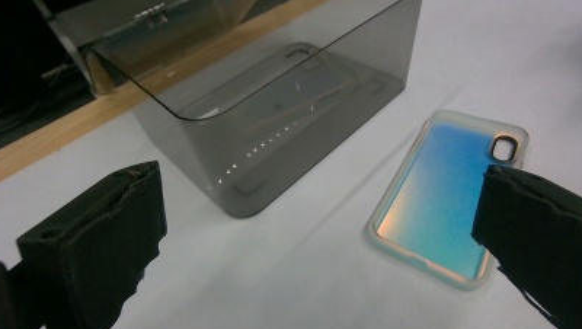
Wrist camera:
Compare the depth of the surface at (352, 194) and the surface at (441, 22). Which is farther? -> surface at (441, 22)
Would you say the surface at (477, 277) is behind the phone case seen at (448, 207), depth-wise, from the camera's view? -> No.
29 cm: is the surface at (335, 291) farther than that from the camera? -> No.
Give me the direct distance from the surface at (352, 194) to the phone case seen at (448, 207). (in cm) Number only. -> 6.8
